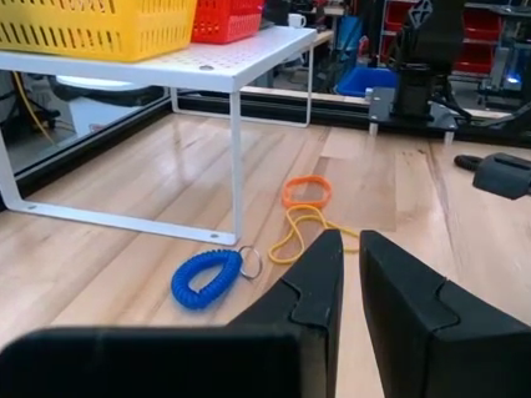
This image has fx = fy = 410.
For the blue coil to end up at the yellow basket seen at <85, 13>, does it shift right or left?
left

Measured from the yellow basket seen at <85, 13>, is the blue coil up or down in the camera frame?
down

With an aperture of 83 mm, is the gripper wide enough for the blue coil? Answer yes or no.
yes

